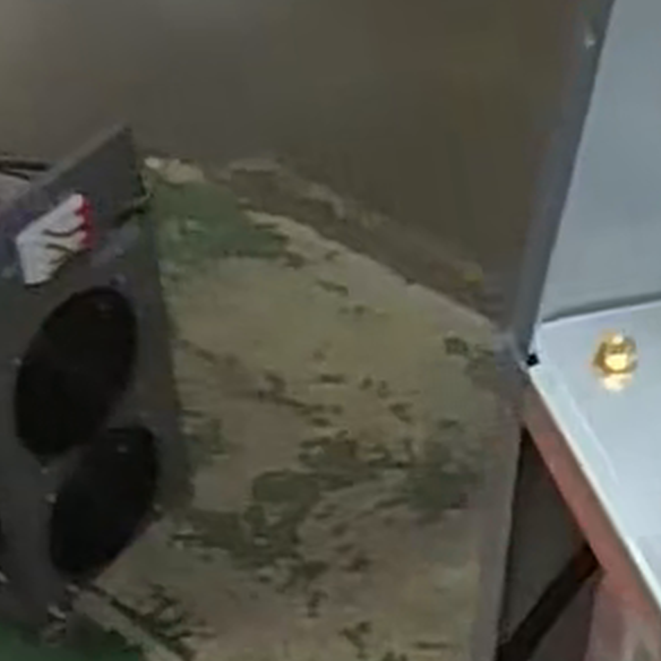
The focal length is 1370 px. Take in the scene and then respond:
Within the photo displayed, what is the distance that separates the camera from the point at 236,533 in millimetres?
1831

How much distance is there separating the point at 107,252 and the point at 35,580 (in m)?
0.479

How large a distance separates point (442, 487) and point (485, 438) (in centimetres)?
10.8

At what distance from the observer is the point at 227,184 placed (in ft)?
7.902

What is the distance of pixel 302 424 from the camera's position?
1.981 m

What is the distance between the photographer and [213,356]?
214.3cm

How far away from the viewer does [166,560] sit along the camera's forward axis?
178.7 centimetres

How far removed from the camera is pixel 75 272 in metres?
1.391

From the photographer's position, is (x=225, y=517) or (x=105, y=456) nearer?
(x=105, y=456)

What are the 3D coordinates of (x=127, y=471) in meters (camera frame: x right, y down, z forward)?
(-0.245, 0.171, 1.634)

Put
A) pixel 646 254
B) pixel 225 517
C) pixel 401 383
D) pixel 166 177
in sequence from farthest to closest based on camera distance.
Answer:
pixel 166 177
pixel 401 383
pixel 225 517
pixel 646 254

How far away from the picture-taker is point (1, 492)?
151.0 centimetres

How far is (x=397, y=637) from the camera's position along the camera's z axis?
5.507 feet

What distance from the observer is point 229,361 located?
2.178m

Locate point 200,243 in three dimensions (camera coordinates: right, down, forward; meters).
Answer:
(-0.218, -0.145, 2.286)

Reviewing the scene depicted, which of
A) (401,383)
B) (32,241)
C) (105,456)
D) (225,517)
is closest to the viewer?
(32,241)

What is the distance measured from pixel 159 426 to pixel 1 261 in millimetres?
308

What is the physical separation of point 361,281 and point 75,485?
2.450ft

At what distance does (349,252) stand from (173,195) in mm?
348

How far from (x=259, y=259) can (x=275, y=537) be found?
610mm

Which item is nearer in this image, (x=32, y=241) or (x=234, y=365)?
(x=32, y=241)

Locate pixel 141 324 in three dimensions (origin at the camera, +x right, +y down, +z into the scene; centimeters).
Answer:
(-21.1, -0.7, 151.6)

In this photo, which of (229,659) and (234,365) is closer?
(229,659)
